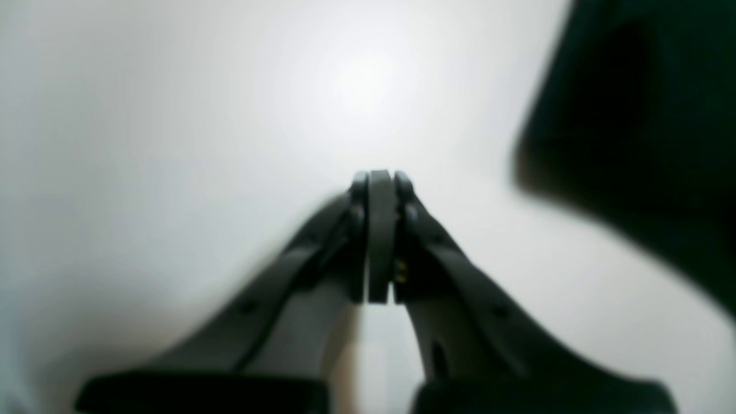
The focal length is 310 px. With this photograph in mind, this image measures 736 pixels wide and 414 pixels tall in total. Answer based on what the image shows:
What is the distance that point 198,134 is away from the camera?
12.4 cm

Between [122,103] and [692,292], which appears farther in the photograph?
[692,292]

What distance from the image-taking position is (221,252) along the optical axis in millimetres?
127

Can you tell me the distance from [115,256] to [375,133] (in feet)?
0.38

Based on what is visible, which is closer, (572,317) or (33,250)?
(33,250)

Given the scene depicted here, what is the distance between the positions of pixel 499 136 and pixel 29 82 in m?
0.19

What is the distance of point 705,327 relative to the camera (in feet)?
0.68

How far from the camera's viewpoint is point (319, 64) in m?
0.14

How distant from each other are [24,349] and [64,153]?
0.236ft

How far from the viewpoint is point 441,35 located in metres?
0.15

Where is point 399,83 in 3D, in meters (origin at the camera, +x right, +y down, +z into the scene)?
(0.012, -0.059, 0.145)

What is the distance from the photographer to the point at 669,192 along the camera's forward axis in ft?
0.62

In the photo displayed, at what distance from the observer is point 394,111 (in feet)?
0.48

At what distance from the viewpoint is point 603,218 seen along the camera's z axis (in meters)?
0.18

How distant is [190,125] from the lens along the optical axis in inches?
4.83

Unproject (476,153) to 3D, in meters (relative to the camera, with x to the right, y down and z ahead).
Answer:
(0.051, -0.028, 0.157)

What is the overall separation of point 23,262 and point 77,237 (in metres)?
0.02

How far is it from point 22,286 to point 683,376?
0.36m

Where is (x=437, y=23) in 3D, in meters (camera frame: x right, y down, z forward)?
(0.030, -0.089, 0.149)

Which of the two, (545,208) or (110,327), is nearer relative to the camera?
(110,327)

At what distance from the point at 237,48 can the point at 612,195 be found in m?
0.21
